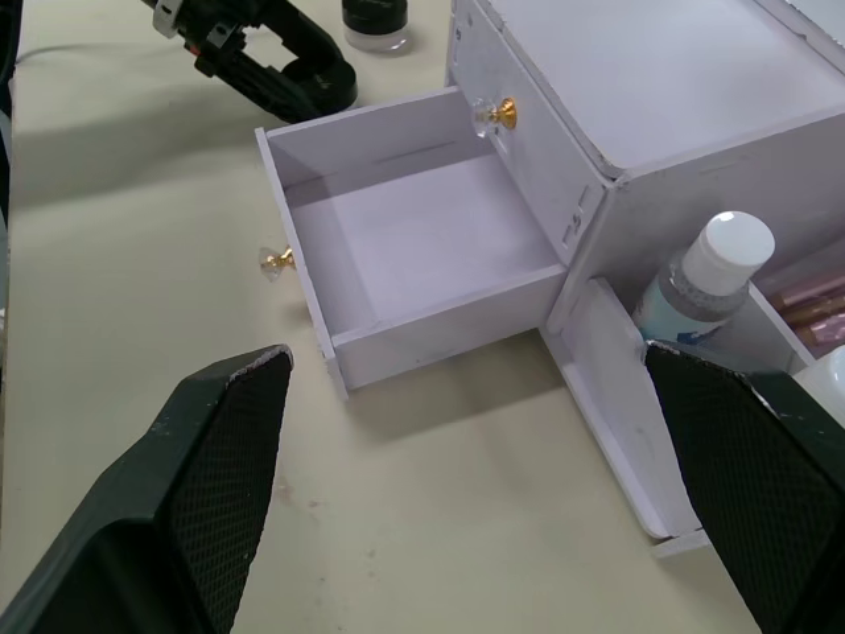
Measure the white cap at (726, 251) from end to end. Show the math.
True span ≈ 2.1 cm
Endpoints: (703, 230), (751, 275)
Apparent span = sqrt((751 - 703)^2 + (275 - 230)^2) = 66 px
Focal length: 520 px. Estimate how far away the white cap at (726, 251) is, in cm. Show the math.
Distance from the camera = focal length * true span / apparent span = 520 * 2.1 / 66 = 16.5 cm
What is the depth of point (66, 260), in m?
0.296
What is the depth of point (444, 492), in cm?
24.0
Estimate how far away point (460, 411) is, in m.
0.261
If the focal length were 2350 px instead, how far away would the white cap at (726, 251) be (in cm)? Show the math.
Distance from the camera = focal length * true span / apparent span = 2350 * 2.1 / 66 = 74.8 cm
